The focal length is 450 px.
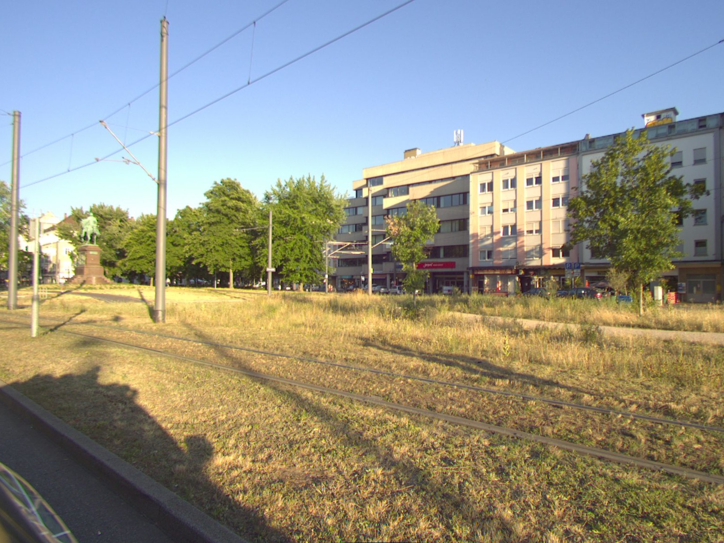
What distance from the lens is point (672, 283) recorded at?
1727 inches

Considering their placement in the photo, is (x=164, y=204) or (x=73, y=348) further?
(x=164, y=204)

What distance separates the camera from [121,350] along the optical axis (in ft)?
36.5

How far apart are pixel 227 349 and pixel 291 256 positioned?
5119 centimetres

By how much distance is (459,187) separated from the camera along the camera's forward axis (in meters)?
68.4

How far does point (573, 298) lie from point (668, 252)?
6999 mm

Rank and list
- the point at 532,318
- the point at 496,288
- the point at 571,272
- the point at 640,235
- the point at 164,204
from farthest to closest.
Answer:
the point at 496,288
the point at 571,272
the point at 532,318
the point at 164,204
the point at 640,235

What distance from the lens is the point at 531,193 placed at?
5478 cm

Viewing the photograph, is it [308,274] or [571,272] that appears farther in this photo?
[308,274]

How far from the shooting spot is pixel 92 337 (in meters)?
13.4

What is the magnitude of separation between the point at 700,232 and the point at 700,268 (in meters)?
3.45

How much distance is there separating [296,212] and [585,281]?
36164 millimetres

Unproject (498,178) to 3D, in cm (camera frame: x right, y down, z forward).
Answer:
(1776, -1178, 5780)

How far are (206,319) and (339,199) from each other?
4511cm

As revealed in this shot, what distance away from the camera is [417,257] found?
1758 cm

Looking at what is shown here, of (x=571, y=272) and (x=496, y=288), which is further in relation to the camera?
(x=496, y=288)

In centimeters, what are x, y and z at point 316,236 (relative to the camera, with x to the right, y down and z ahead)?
(-610, -467, 6166)

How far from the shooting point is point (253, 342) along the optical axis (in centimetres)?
1191

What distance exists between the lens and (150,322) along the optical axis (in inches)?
720

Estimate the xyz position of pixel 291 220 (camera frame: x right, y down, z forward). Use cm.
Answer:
(-908, -645, 5872)

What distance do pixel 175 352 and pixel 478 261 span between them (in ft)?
175

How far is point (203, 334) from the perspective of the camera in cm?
1410

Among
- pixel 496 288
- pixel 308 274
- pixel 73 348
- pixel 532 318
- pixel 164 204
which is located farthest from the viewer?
pixel 308 274
